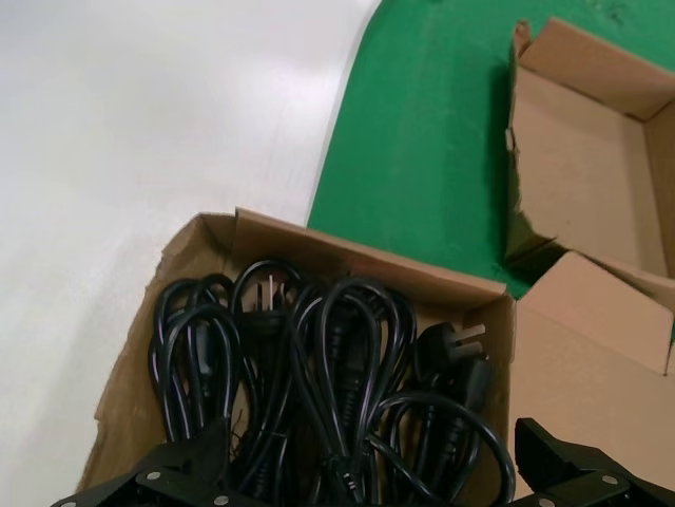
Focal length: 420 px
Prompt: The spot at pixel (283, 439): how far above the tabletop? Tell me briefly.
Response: It's 2.2 centimetres up.

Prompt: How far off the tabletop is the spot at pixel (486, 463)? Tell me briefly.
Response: It's 4.1 centimetres up.

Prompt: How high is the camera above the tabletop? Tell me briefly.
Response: It's 27.2 centimetres up.

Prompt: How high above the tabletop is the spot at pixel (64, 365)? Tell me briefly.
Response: Its height is 0.0 centimetres.

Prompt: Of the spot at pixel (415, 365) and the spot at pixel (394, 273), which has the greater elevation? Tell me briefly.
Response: It's the spot at pixel (394, 273).

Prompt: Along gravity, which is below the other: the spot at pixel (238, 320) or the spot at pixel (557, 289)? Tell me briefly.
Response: The spot at pixel (238, 320) is lower.

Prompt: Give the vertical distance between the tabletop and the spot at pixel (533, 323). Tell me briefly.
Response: It's 4.9 centimetres up.

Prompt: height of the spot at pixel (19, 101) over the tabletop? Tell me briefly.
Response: Its height is 0.0 centimetres.

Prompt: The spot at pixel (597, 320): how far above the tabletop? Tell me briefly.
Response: It's 4.0 centimetres up.

